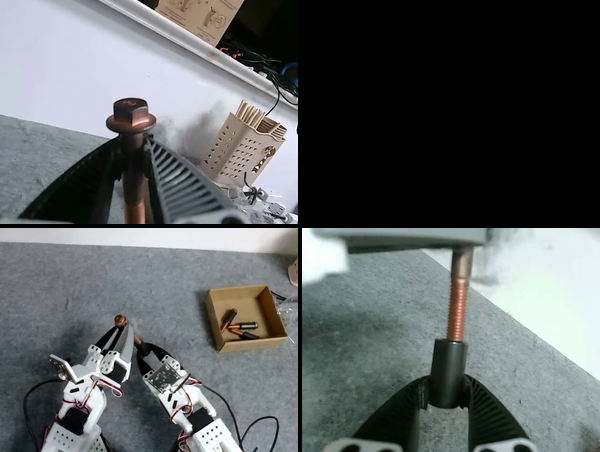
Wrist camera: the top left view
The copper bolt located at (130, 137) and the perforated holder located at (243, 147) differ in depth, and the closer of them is the copper bolt.
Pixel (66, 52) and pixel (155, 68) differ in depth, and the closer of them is pixel (66, 52).
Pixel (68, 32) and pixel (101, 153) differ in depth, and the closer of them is pixel (101, 153).
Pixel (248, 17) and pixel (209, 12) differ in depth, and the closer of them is pixel (209, 12).
